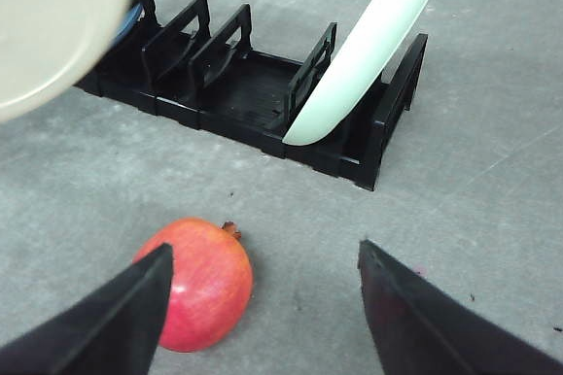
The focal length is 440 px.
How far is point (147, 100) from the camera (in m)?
0.433
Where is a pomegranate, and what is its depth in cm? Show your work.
Position in the image: (203, 284)
Edges: (178, 219), (216, 342)
Size in pixels = √((216 - 178)² + (342 - 219)²) = 129 px
True size ≈ 7.7 cm
Distance = focal length × true size / size in pixels = 440 × 7.7 / 129 = 26.3 cm
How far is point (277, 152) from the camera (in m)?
0.389
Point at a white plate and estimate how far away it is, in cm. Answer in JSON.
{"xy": [23, 16], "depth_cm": 26.8}
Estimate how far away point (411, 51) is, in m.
0.359
